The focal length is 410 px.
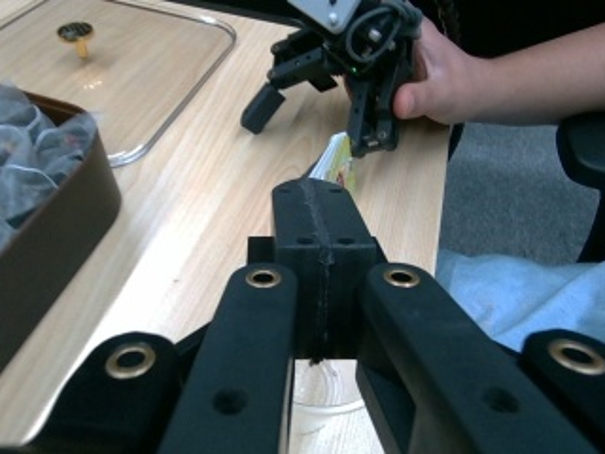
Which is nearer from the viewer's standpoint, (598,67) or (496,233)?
(598,67)

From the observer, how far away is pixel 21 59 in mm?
389

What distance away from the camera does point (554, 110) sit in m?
0.350

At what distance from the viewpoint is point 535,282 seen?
32.7 cm

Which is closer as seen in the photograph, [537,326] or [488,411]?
[488,411]

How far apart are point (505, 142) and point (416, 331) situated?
153.1cm

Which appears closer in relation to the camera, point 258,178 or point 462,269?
point 258,178

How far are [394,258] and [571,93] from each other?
8.08 inches

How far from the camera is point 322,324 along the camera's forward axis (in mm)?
91

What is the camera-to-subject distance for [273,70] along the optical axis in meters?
0.325

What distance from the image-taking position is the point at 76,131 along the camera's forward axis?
246 millimetres

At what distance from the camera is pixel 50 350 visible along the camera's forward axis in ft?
0.732

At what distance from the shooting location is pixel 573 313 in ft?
0.925

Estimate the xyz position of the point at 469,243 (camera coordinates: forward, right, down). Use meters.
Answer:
(1.142, 0.453, 0.044)

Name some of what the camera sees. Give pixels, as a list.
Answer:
- tea bag (335, 163)

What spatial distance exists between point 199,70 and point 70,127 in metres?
0.185

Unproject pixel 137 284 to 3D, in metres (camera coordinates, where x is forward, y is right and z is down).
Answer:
(0.254, -0.105, 0.037)

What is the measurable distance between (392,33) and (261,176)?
0.135m
